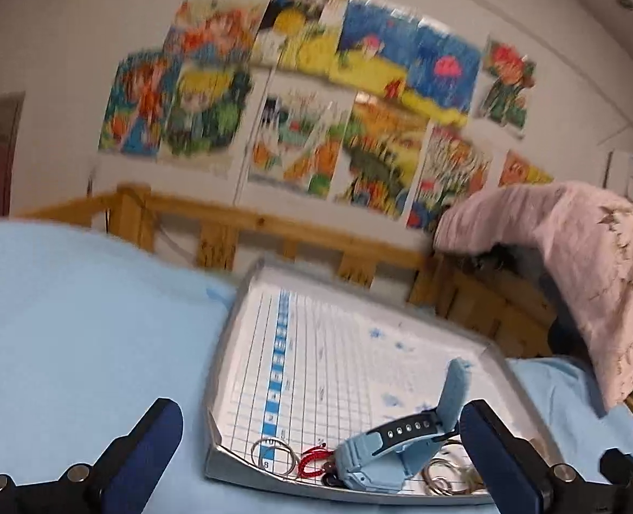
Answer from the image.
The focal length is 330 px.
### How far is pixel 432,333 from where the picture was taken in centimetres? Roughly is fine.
42

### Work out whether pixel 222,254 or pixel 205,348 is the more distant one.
pixel 222,254

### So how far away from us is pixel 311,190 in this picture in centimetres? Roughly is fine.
105

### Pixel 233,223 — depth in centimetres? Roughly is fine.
100

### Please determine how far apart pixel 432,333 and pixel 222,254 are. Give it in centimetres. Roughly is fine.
76

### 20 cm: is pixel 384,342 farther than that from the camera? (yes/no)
yes

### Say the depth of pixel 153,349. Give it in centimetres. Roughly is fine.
21

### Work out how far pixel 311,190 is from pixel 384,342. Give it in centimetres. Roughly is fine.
76

